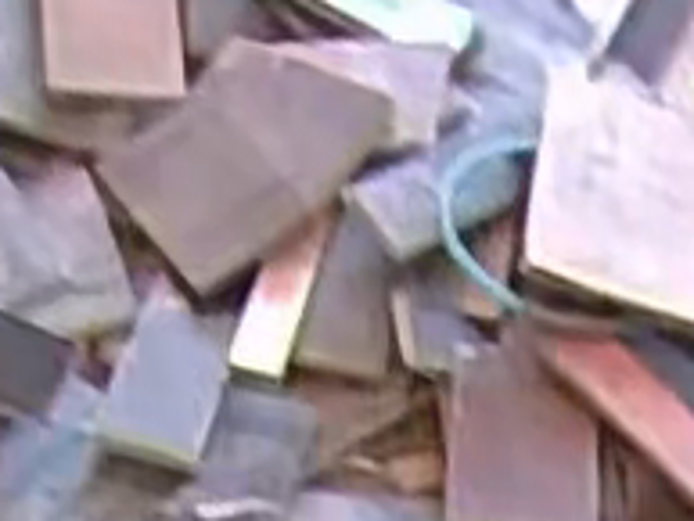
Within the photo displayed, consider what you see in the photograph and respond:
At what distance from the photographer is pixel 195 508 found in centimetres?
146.8

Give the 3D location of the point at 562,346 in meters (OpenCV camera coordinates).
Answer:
(0.143, 0.057, 1.545)

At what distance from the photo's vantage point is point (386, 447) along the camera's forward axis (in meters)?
1.517

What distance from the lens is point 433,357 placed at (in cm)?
153.7

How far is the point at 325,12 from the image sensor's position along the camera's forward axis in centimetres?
169.8

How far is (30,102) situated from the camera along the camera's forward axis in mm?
1621

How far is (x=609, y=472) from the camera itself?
4.916ft

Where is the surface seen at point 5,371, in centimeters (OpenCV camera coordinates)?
(-22.0, 7.2, 149.2)

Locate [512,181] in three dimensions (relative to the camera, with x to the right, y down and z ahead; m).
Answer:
(0.113, -0.054, 1.600)

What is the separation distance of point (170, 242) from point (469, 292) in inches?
8.16

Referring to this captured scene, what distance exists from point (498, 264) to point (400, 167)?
0.310 ft

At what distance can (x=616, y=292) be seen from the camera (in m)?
1.543

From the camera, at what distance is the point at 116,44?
1.666 m

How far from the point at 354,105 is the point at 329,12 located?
0.108 meters

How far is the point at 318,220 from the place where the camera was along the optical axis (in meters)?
1.544
